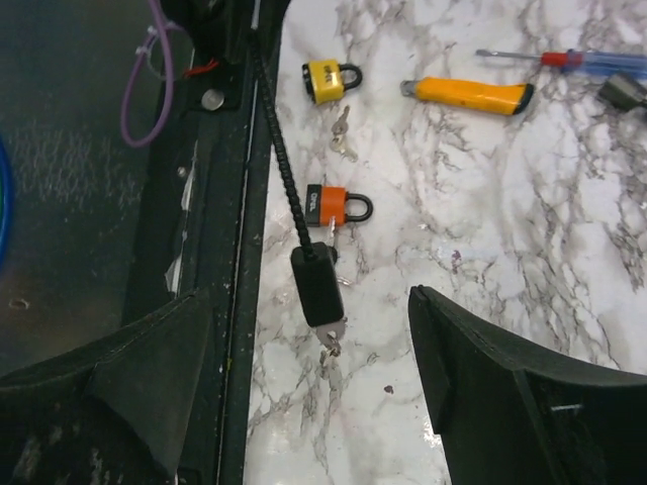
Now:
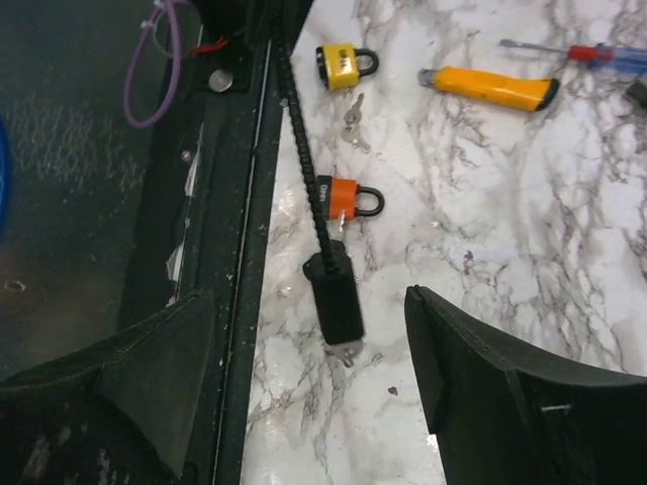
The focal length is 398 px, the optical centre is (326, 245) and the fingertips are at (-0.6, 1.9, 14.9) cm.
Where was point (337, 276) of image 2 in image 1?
[315, 262]
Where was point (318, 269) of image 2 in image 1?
[299, 258]
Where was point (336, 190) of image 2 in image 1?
[326, 198]
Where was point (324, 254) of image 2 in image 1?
[303, 246]
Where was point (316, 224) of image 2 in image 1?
[297, 224]
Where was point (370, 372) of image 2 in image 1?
[366, 372]
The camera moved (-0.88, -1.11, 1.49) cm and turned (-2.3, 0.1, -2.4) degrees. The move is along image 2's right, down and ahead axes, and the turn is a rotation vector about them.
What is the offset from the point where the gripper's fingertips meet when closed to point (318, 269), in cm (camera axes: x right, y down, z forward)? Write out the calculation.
In image 1: (299, 258)
Lens distortion: small
Without the rotation = (299, 258) rotated by (2.3, -0.1, 2.4) degrees = (298, 241)
Parallax in y = 241 - 269 = -28 px
Pixels from centre = 241 - 245 = -4 px
Depth = (focal length · move down - pixels from centre · move ahead) / parallax = (398 · (-1.11) - (-4) · 1.49) / (-28) = (-441.78 - (-5.96)) / (-28) = -435.82 / (-28) = 15.6 cm
Right of the camera = (x - centre x) · depth / focal length = (318 - 326) · 15.6 / 398 = -0.3 cm
Down from the camera = (y - centre y) · depth / focal length = (269 - 245) · 15.6 / 398 = 0.9 cm
From the fingertips = (right, down, depth) - fingertips = (-0.3, 0.9, 15.6) - (-0.6, 1.9, 14.9) = (0.3, -1.0, 0.7) cm
Between the fingers? maybe
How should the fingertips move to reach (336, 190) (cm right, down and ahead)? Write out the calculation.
In image 1: (326, 198)
Lens distortion: small
Without the rotation = (326, 198) rotated by (2.3, -0.1, 2.4) degrees = (328, 182)
Parallax in x = 328 - 336 = -8 px, too small to triangulate
Depth by eye ≈ 40.7 cm
Right of the camera = (x - centre x) · depth / focal length = (336 - 326) · 40.7 / 398 = 1.0 cm
Down from the camera = (y - centre y) · depth / focal length = (190 - 245) · 40.7 / 398 = -5.6 cm
From the fingertips = (right, down, depth) - fingertips = (1.0, -5.6, 40.7) - (-0.6, 1.9, 14.9) = (1.6, -7.5, 25.8) cm
Between the fingers? no
